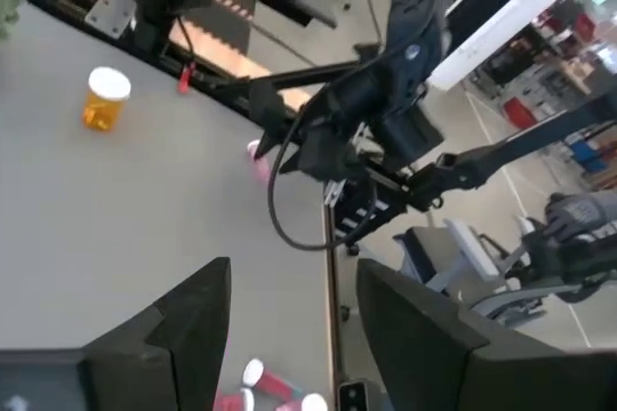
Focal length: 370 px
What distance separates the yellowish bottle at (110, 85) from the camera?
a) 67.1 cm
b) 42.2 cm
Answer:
b)
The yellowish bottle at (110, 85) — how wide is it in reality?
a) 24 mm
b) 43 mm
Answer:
b)
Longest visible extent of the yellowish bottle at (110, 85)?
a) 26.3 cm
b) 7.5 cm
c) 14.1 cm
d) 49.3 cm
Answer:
b)
